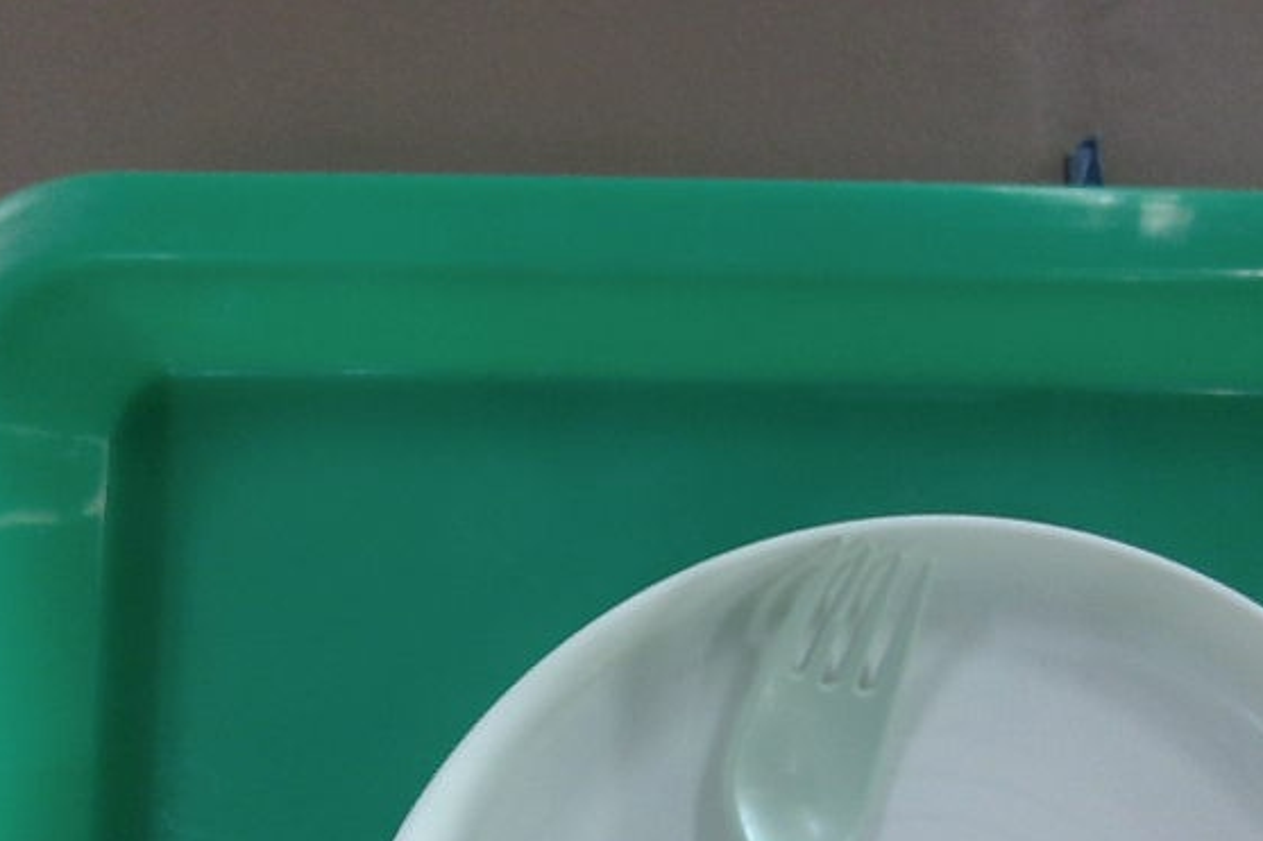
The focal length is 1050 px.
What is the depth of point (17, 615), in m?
0.16
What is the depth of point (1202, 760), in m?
0.17
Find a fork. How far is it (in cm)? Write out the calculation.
Position in the image: (806, 765)
Edges: (721, 794), (854, 840)
Size in the image = √((854 - 721)² + (840 - 794)²) = 141 px
Physical size ≈ 2.3 cm
Depth = focal length × physical size / size in the image = 1050 × 2.3 / 141 = 17.1 cm
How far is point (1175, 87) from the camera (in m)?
0.19
